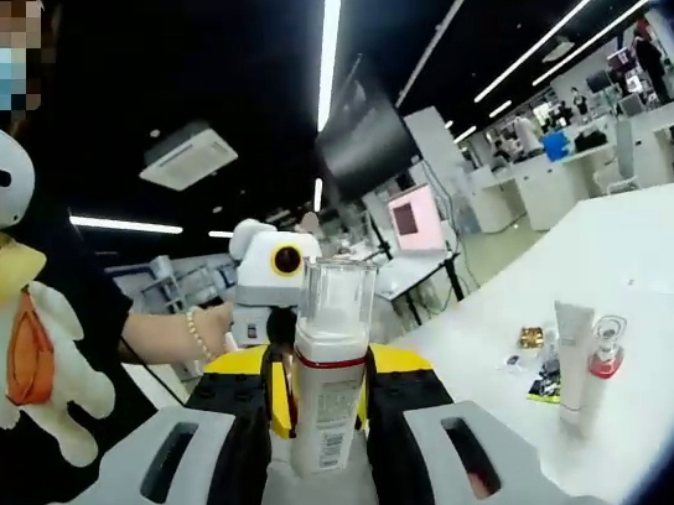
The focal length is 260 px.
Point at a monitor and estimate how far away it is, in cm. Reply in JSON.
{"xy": [414, 212], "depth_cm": 90.2}
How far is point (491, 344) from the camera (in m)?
0.429
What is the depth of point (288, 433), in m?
0.097
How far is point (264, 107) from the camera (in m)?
2.607
